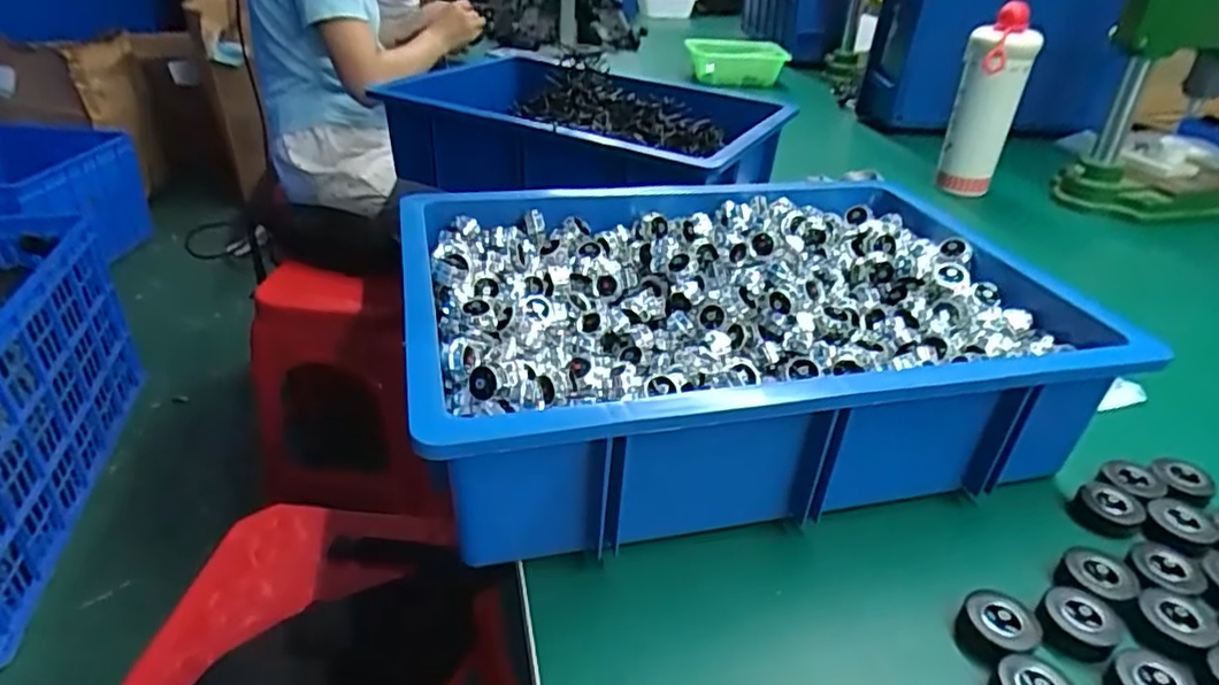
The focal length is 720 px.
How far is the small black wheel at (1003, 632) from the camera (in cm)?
37.6
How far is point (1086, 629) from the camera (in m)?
0.373
